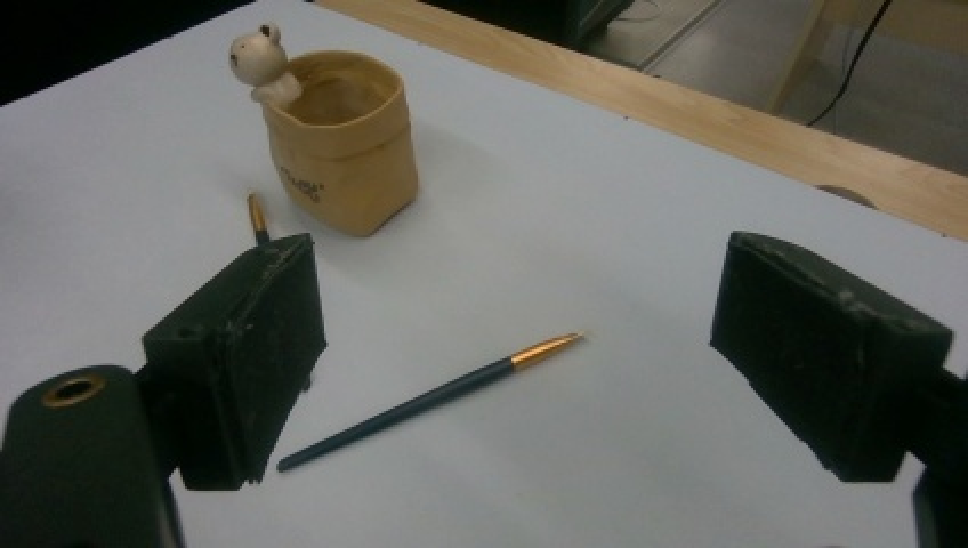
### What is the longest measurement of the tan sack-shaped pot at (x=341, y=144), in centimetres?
10.3 cm

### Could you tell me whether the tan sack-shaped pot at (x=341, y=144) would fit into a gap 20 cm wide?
yep

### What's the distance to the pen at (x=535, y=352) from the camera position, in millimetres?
235 mm

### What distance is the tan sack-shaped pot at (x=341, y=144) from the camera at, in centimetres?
24.0 cm

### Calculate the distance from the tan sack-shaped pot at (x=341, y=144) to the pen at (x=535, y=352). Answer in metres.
0.136 m

